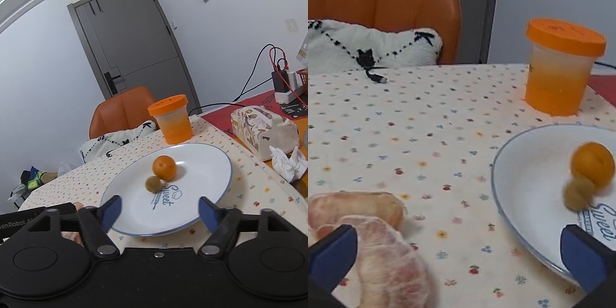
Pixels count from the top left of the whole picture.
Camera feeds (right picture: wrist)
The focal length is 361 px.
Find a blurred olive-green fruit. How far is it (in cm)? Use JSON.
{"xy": [581, 192], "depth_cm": 27.8}
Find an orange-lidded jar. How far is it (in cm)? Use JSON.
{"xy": [561, 66], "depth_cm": 40.9}
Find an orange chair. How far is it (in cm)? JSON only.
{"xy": [378, 1], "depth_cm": 87.5}
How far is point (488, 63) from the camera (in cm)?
190.4
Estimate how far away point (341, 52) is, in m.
0.774
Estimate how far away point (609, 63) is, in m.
1.093
